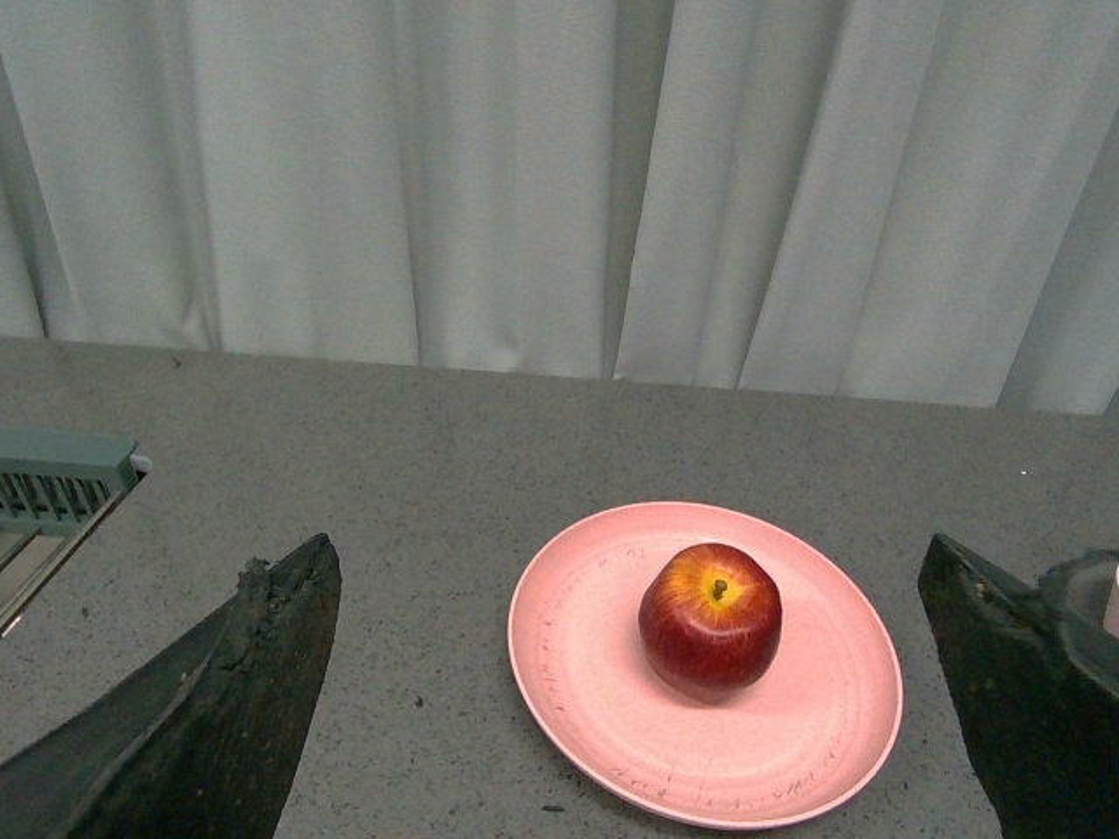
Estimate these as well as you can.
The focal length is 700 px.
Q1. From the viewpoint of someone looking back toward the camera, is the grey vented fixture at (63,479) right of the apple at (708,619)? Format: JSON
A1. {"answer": "yes"}

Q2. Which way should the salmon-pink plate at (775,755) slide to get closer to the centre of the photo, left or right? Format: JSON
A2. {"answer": "left"}

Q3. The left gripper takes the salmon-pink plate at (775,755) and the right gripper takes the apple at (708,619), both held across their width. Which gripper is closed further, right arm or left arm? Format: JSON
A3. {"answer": "right arm"}

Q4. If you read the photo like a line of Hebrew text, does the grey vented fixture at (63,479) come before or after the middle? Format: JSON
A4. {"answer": "after"}

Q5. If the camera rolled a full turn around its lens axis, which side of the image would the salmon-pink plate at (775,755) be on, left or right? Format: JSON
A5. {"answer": "right"}

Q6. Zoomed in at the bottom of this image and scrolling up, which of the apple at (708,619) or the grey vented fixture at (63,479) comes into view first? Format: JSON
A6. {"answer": "the apple"}

